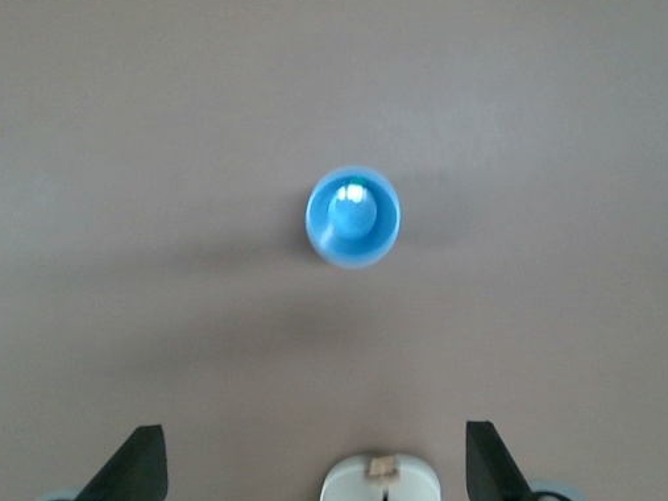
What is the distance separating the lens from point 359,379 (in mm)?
572

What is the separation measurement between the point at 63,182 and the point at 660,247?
0.651m

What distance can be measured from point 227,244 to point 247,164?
90 millimetres

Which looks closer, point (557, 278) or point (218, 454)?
point (557, 278)

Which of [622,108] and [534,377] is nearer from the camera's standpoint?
[622,108]

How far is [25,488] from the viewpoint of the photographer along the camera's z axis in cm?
60.5

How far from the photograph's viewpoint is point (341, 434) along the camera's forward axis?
58.1cm

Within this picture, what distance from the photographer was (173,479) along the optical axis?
1.955 ft

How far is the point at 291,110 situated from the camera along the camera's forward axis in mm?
540

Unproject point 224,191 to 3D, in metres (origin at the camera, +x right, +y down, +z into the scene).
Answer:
(-0.117, -0.063, 0.552)

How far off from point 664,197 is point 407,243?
11.04 inches

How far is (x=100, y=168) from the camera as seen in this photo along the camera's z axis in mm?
553

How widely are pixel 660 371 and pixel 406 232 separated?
1.073 ft

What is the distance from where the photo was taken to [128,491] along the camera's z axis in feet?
0.415

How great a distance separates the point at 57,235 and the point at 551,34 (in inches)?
22.45

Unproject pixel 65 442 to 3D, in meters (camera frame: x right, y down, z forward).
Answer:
(-0.310, 0.221, 0.595)

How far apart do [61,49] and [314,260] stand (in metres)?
0.347

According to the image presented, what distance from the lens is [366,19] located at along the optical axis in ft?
1.721

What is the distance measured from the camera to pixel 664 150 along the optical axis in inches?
20.73

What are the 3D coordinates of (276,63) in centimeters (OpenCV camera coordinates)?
(-6.1, -19.6, 53.4)
